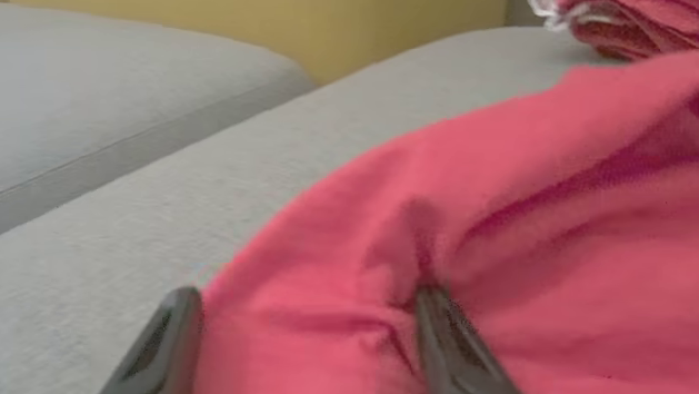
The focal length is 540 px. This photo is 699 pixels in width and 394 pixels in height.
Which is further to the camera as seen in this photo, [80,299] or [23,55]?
[23,55]

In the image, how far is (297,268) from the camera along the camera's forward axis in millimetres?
103

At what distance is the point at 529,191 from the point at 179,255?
0.15m

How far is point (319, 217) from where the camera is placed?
0.10 m

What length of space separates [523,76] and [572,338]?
309 mm

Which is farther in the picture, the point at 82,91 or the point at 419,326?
the point at 82,91

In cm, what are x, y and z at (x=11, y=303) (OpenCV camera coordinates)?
(-12.7, 3.9, 19.1)

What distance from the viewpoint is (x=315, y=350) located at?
94 millimetres

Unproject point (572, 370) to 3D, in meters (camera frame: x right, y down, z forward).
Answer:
(0.037, 0.028, 0.089)

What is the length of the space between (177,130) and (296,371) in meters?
0.43

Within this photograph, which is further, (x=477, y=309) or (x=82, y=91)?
(x=82, y=91)

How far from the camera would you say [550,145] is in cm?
9.3

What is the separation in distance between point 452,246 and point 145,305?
126 millimetres

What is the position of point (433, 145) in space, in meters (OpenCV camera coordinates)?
(0.015, -0.009, 0.100)

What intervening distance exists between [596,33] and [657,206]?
1.052 ft

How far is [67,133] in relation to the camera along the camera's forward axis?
0.44 meters

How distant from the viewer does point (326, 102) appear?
36.4 cm

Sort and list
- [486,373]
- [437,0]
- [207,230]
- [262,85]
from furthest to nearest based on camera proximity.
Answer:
[437,0], [262,85], [207,230], [486,373]

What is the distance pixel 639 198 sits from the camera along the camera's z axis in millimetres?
97

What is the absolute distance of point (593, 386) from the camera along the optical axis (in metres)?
0.09

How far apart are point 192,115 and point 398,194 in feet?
1.44

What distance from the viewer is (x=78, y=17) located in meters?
0.83

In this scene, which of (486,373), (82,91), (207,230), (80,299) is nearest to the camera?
(486,373)
